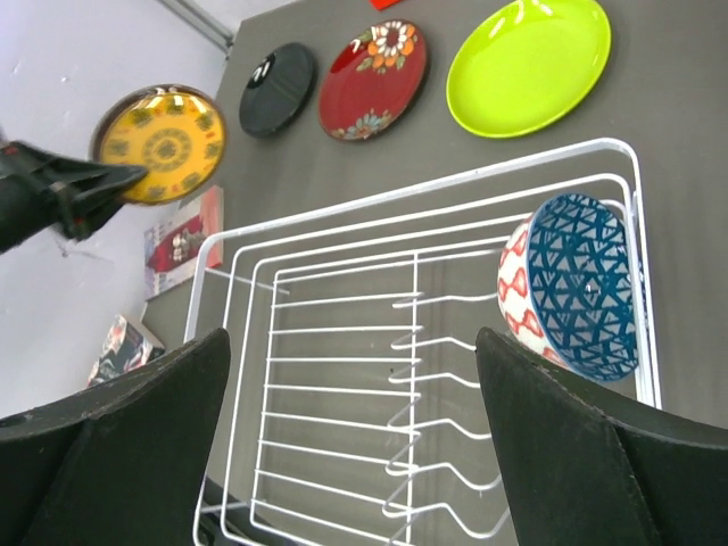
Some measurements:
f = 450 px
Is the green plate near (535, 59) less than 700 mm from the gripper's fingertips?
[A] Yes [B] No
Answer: A
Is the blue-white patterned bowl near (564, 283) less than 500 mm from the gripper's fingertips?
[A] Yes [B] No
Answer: A
